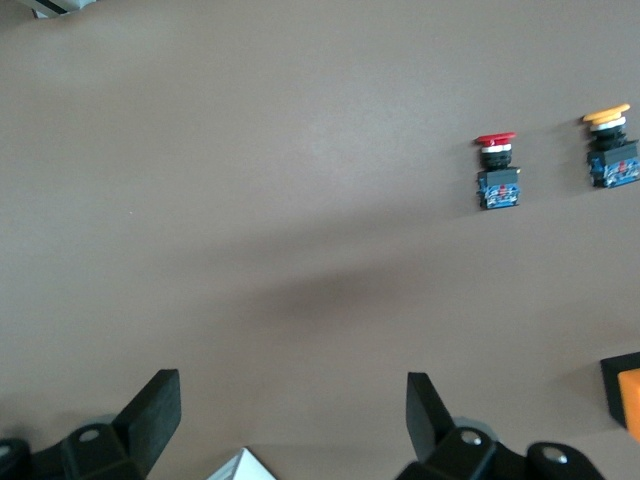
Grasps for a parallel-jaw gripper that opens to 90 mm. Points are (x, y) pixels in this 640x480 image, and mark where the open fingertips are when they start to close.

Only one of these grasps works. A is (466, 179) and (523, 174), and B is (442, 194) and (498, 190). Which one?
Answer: A

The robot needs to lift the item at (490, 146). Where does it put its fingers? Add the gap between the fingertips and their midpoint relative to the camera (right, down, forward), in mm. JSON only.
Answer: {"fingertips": [[467, 174], [521, 167]], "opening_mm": 59, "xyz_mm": [190, -78, 426]}

